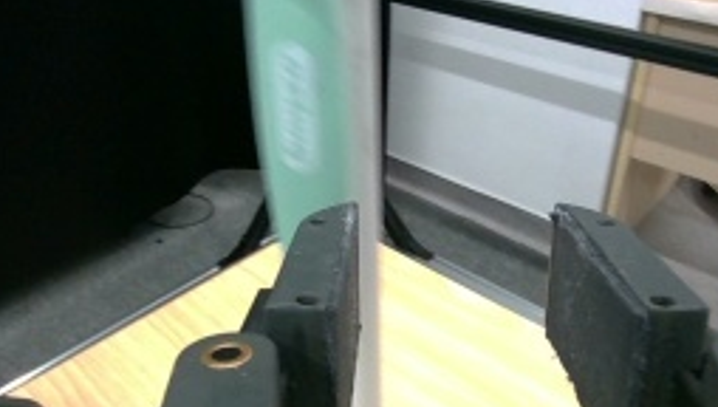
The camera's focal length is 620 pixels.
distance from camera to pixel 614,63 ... 1384 millimetres
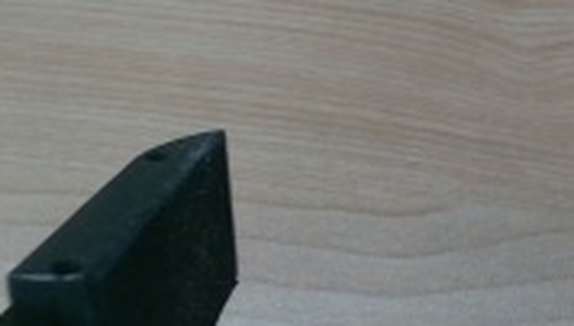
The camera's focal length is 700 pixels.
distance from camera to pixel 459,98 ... 169 millimetres
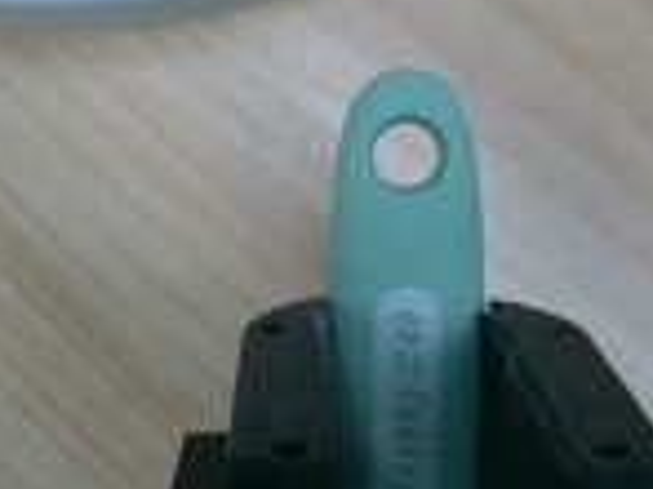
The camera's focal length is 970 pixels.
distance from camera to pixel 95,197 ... 137 millimetres
